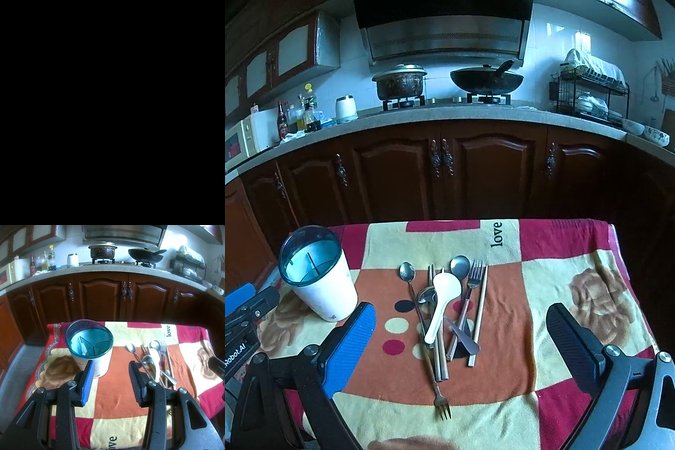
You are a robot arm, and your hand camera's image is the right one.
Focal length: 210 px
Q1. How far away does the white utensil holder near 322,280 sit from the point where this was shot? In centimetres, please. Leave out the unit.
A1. 26.4

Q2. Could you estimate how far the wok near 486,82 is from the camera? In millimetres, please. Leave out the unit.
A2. 745

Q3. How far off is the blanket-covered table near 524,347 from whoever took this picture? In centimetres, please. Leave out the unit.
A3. 26.9

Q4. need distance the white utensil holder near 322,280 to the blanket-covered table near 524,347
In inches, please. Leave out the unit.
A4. 12.5

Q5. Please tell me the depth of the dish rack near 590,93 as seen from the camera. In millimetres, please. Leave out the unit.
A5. 862

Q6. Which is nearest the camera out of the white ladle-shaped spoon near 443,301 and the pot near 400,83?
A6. white ladle-shaped spoon

